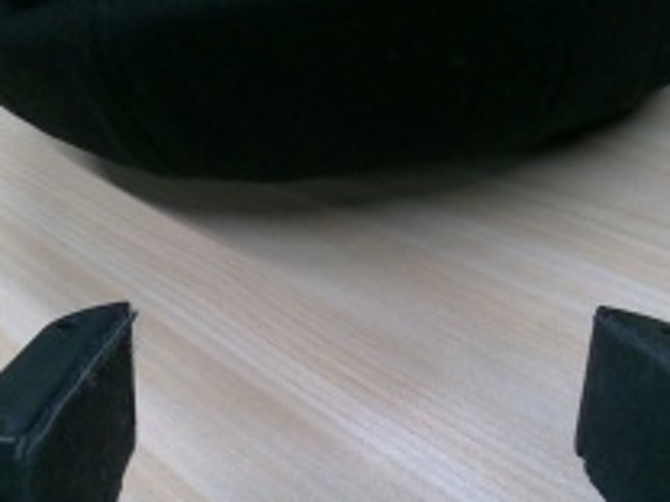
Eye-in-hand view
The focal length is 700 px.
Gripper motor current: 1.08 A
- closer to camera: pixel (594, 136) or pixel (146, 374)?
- Pixel (146, 374).
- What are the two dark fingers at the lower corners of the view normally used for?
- They are normally used for gripping and holding objects.
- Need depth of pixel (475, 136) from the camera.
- 176 mm.
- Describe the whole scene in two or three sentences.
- A large, dark, soft-looking item with a rounded lower edge fills the top of the view, resting on or just above a pale surface with wood grain. Two dark gripper fingers show at the lower left and lower right corners. The space between the fingers is empty.
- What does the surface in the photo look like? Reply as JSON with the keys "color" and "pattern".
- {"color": "light beige", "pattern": "wood grain"}
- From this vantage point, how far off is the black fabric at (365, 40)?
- 150 mm.
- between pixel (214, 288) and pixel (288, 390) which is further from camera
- Pixel (214, 288).
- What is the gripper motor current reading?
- The gripper motor current is 1.08 A.
